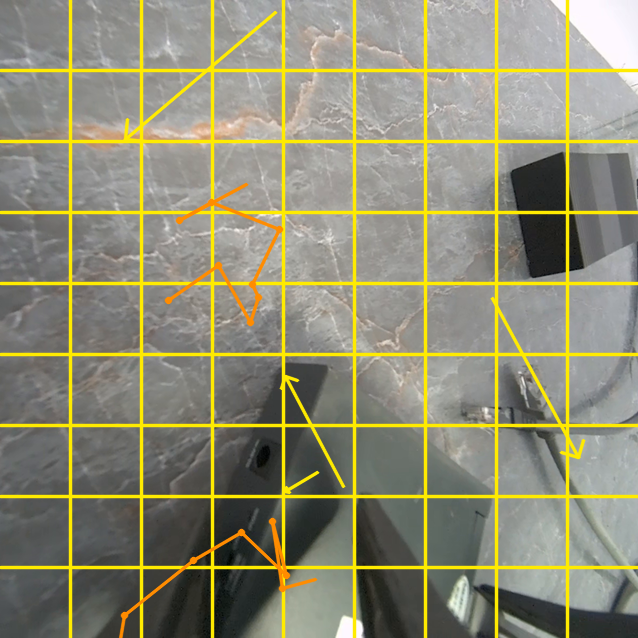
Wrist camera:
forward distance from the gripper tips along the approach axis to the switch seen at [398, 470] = 0.020 metres
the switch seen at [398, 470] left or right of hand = Right
